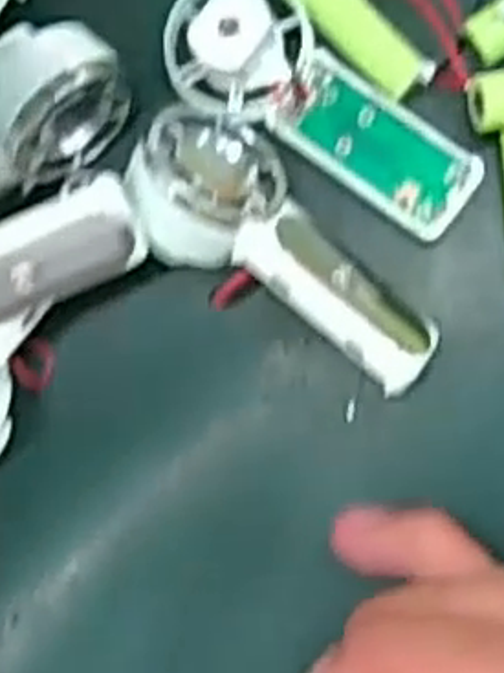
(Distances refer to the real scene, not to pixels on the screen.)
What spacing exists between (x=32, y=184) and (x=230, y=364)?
7.3 cm

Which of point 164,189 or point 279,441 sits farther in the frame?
point 279,441

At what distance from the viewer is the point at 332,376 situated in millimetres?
341

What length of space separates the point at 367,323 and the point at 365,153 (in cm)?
4.8

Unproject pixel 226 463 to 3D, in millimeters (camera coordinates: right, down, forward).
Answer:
(-7, 35, 348)

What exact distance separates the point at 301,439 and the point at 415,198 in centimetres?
7.2

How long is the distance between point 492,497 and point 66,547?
0.118 metres

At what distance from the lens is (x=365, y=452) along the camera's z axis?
1.114ft

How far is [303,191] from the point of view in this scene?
0.342 meters

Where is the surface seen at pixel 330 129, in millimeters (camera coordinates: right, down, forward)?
(21, -56, 337)

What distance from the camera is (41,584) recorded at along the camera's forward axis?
0.352 meters

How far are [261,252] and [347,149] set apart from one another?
4.0 cm

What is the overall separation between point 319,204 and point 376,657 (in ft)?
0.410

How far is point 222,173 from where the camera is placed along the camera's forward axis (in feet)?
1.066

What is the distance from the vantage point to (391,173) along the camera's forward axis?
1.094 ft

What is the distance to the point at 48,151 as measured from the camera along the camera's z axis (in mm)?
337

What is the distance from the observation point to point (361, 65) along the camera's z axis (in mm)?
336

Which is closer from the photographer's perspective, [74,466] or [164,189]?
[164,189]

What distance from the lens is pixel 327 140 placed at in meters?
0.337

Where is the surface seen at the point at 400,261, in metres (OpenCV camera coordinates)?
(0.040, -0.020, 0.338)
